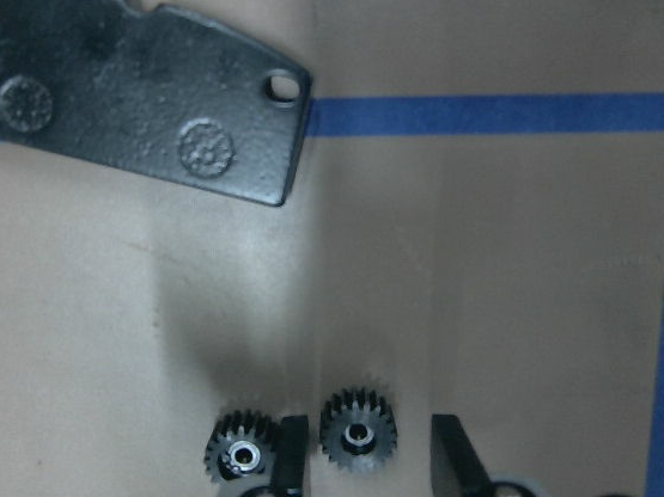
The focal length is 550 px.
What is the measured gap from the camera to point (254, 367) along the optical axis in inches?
6.27

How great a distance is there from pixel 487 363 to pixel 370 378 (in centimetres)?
3.4

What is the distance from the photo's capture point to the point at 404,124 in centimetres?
14.7

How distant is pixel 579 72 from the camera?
146 mm

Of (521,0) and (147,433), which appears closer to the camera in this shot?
(521,0)

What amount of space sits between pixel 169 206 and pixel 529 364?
11.1cm

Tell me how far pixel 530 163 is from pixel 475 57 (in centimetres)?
3.1

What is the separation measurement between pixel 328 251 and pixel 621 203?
8.1 centimetres

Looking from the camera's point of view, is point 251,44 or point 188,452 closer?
point 251,44

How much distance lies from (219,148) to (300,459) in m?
0.079

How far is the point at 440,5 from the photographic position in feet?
0.466

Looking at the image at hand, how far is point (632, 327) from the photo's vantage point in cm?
15.9

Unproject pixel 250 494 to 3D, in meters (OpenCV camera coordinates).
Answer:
(-0.017, 0.050, 0.113)

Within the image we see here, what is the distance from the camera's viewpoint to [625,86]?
14.6 centimetres

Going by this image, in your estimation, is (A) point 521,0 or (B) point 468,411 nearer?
(A) point 521,0

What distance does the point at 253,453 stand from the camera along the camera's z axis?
15.7cm

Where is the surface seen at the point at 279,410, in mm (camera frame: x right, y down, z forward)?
(-15, 47, 162)

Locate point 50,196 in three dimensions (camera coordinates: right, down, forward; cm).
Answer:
(-7.6, -1.4, 15.0)

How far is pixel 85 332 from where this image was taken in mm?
157

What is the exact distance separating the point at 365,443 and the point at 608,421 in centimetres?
7.2

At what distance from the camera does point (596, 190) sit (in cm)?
15.1
